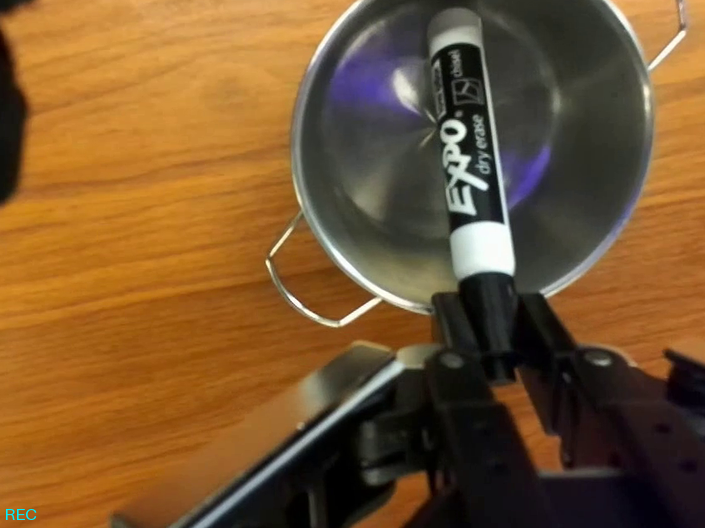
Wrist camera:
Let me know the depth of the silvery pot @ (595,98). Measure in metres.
0.18
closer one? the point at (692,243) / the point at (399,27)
point at (399,27)
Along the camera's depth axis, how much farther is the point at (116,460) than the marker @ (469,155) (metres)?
0.08
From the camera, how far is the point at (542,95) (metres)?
0.21
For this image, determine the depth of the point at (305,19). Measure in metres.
0.22
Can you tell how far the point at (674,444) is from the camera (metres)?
0.09
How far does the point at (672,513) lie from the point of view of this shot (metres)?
0.08
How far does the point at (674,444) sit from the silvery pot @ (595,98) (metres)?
0.12
